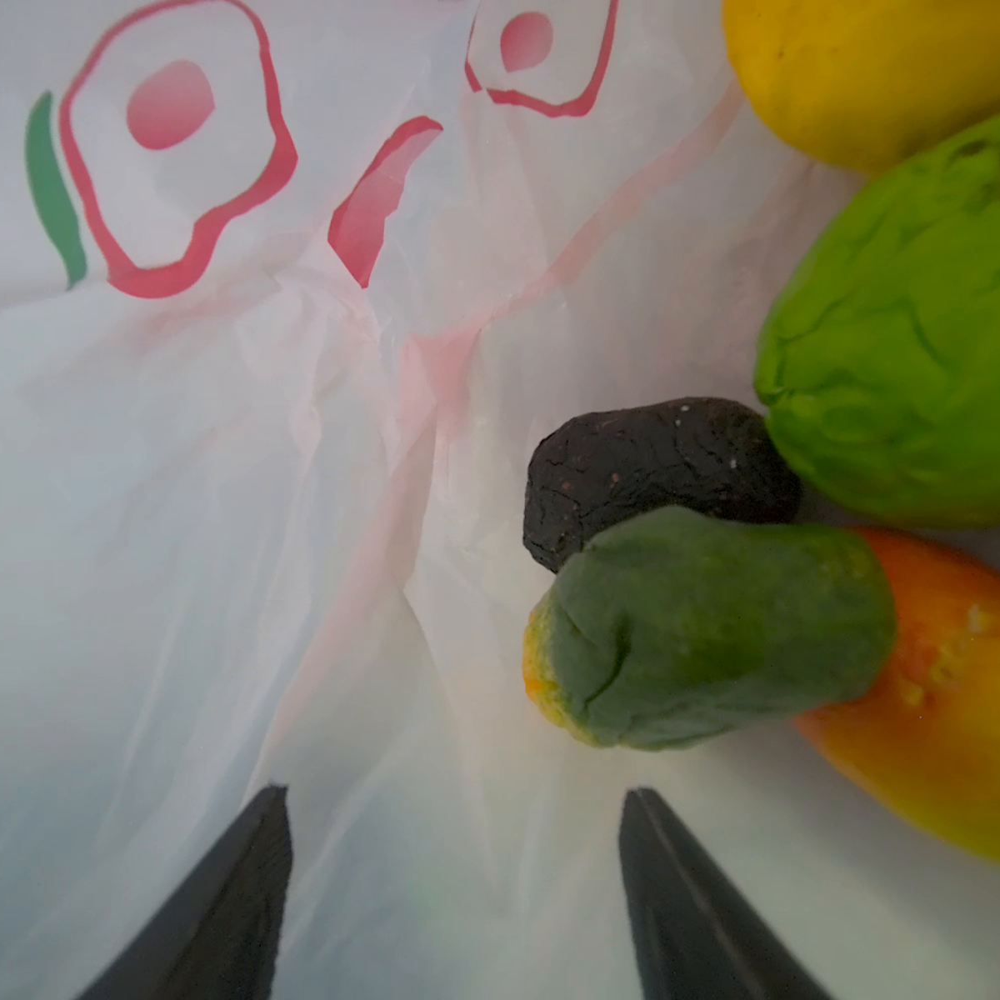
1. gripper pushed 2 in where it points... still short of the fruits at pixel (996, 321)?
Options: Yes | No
No
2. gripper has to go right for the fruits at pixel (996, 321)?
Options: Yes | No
Yes
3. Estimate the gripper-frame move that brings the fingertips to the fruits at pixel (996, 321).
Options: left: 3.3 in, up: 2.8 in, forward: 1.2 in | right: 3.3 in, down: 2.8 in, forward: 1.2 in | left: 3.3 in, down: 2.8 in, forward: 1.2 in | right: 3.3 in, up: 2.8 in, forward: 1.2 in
right: 3.3 in, up: 2.8 in, forward: 1.2 in
